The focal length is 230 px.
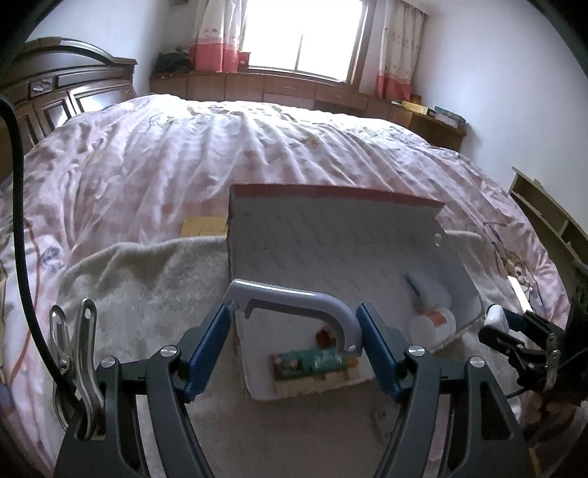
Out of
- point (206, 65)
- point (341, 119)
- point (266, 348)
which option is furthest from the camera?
point (206, 65)

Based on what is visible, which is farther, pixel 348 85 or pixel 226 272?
pixel 348 85

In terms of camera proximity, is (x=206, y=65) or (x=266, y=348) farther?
(x=206, y=65)

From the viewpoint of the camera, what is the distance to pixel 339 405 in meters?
0.164

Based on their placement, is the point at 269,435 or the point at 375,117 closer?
the point at 269,435

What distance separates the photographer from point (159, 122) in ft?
1.722

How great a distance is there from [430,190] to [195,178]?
0.488 m

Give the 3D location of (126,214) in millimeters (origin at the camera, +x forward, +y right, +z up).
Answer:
(259, -242, 47)

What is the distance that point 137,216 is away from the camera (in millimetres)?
257

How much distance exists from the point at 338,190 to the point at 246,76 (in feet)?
7.220

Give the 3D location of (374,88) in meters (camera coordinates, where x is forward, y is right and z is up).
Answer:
(2.192, 1.011, 1.998)

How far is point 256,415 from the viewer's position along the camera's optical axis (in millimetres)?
148

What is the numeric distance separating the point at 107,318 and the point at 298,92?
7.785 ft

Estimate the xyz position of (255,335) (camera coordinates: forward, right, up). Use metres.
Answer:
(0.194, -0.035, -0.081)

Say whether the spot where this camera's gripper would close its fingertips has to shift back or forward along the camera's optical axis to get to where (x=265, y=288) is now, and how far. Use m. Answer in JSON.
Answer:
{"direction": "back", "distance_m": 0.022}

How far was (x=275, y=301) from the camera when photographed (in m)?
0.106

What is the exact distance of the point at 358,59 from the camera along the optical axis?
6.446 feet

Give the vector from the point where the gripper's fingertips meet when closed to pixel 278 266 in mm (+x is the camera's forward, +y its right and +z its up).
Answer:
(118, -18, 14)

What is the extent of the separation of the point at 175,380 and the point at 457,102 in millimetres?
2830

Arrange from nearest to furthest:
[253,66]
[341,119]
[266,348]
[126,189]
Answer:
1. [266,348]
2. [126,189]
3. [341,119]
4. [253,66]

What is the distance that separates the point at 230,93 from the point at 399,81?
2.014 meters

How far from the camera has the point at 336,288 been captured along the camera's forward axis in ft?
0.799

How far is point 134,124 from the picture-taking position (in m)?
0.488

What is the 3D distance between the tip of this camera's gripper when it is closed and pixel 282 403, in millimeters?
102

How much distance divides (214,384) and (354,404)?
126 millimetres

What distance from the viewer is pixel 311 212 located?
23.0 centimetres

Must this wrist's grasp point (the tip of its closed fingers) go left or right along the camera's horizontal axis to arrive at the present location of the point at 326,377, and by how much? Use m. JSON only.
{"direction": "right", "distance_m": 0.028}
